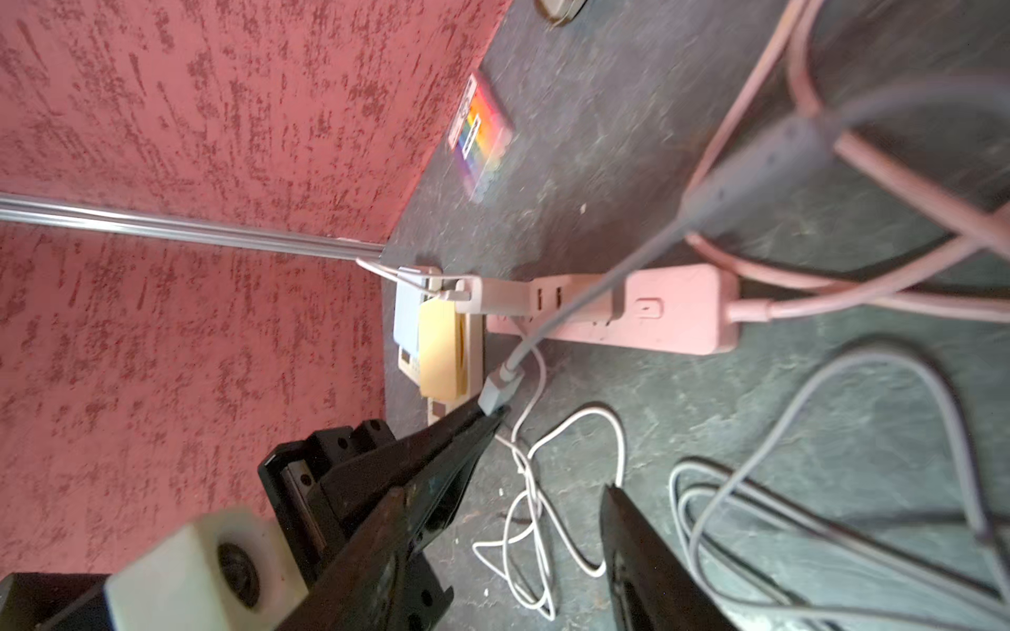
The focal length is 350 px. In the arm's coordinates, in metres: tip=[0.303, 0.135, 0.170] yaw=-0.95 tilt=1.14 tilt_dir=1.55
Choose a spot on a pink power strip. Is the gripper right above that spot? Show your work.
Pink power strip: pixel (671, 318)
Spot straight below the gripper: (782, 440)
Error right in the image ~ -0.035 m
Error up in the image ~ 0.057 m
Image right, in the arm's axes = (cos(yaw), sin(yaw)) = (cos(-0.95), sin(-0.95)) = (0.582, -0.813)
Image up, in the arm's axes = (-sin(yaw), cos(yaw)) = (0.813, 0.582)
Move = error right * image right + error up * image up = -0.035 * (0.582, -0.813) + 0.057 * (0.813, 0.582) = (0.026, 0.062) m
Target = tip + move = (0.303, 0.135) + (0.026, 0.062) = (0.329, 0.197) m
Length of the move = sqrt(0.026**2 + 0.062**2) = 0.067 m
Lined up (within 0.02 m)? 0.067 >= 0.02, so no
